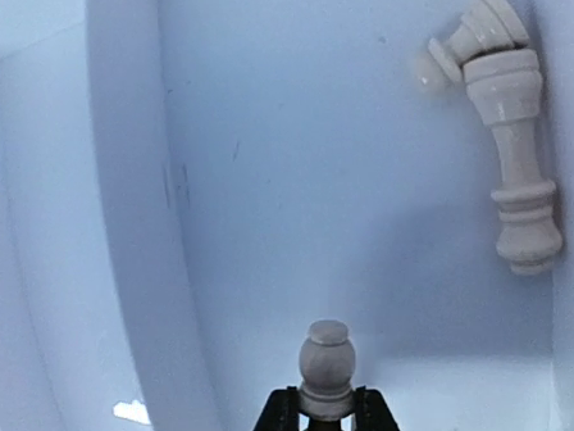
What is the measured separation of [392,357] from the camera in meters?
0.109

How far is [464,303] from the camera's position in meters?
0.102

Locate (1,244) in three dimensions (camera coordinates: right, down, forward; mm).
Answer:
(-108, 13, 141)

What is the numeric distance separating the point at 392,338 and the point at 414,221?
0.103 feet

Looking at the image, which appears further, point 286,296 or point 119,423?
point 119,423

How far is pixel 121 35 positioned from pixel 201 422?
110 mm

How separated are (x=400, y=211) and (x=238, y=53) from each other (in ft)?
0.191

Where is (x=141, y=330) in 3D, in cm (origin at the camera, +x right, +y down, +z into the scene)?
(-3.6, 2.8, 10.0)

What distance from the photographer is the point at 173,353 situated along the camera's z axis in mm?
112

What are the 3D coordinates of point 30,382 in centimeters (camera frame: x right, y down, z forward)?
(-10.2, 6.8, 14.4)

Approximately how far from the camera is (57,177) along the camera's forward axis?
13.5cm

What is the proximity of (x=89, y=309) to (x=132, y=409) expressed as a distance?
3.9 centimetres

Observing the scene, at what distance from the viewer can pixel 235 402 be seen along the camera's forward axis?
0.126 meters

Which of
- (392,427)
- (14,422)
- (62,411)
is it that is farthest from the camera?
(62,411)

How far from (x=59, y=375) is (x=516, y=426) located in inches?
6.37

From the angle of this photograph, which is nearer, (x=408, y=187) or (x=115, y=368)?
(x=408, y=187)

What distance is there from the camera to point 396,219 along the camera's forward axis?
10.4 centimetres

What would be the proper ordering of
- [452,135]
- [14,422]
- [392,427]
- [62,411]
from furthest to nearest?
[62,411] → [14,422] → [452,135] → [392,427]

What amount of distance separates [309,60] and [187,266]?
66 millimetres

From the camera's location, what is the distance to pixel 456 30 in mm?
85

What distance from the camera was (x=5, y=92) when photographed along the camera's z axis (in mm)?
138

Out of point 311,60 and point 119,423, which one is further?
point 119,423

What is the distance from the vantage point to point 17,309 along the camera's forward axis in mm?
145
